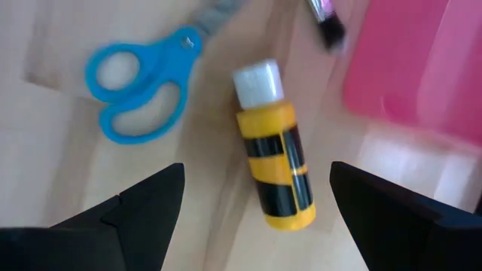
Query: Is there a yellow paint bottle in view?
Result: yes
